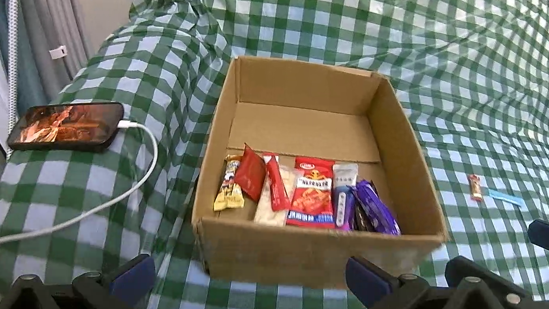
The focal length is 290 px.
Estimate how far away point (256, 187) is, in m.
0.40
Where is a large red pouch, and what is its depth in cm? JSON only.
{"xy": [310, 195], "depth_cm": 40.6}
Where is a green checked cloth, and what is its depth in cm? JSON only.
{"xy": [399, 21], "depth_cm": 53.9}
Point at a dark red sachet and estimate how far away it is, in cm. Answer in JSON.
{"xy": [251, 172], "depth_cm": 40.2}
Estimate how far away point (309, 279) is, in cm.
34.1
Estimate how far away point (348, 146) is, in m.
0.49
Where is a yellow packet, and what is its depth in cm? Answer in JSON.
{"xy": [228, 188], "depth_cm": 38.2}
